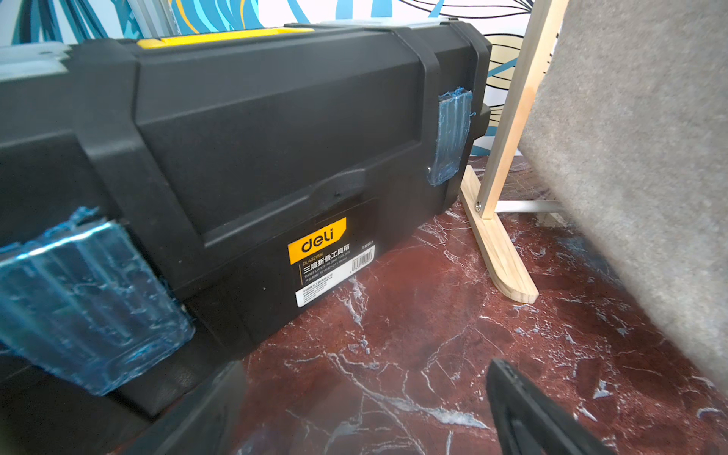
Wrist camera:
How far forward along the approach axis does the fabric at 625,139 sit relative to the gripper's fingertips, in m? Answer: In the pointing direction, the distance still to close between the jaws and the fabric at 625,139 is 0.131 meters.
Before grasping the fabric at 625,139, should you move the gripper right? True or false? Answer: True
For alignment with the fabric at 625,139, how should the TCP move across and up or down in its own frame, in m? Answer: To line the gripper up with the fabric at 625,139 in its own frame, it should move 0.193 meters right and 0.057 meters up.
